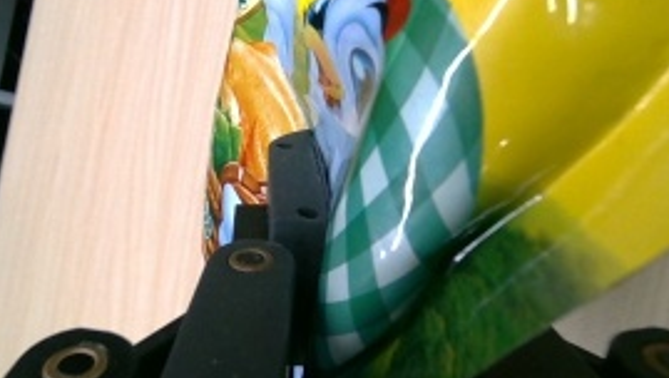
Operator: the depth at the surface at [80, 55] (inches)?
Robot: 16.1
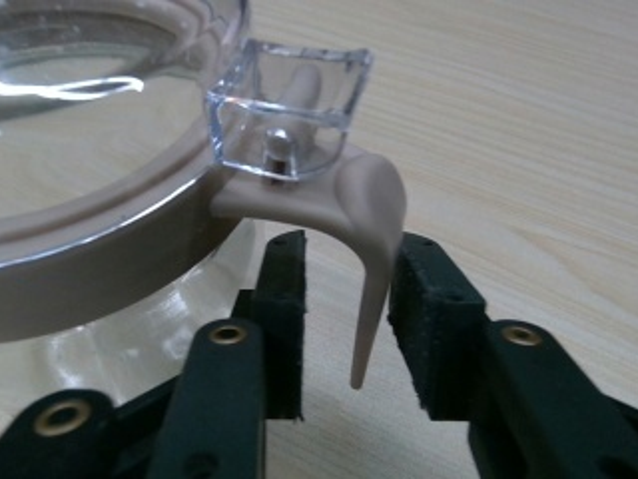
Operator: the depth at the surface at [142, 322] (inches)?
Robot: 5.6
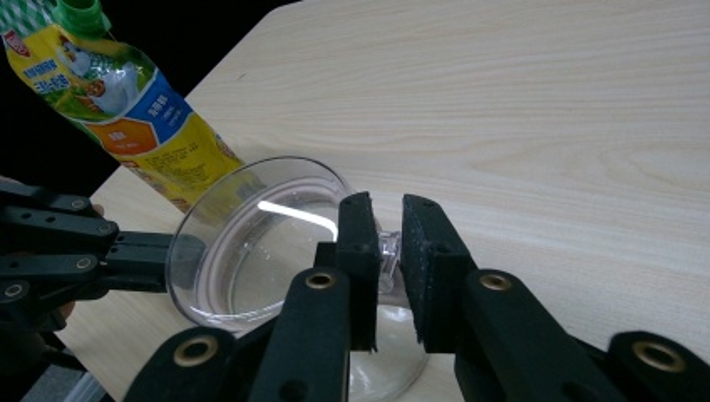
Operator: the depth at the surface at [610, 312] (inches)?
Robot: 6.6
